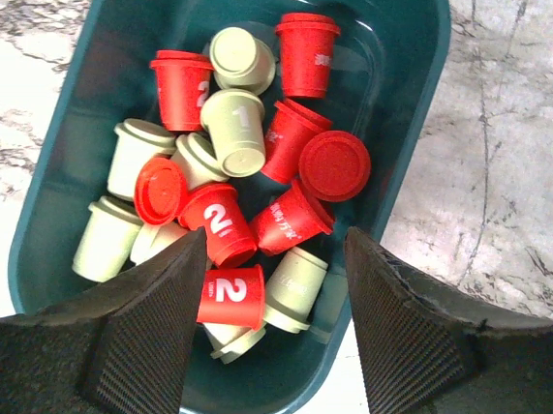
**Question:** Please report the distance between the lens and the storage basket near (x=425, y=76). Reply in plain English.
**Answer:** It's 6.8 inches away.

**Question:** Gripper needs to go left or right to reach the storage basket near (x=425, y=76)? Reply in plain English.
**Answer:** Right, no doubt.

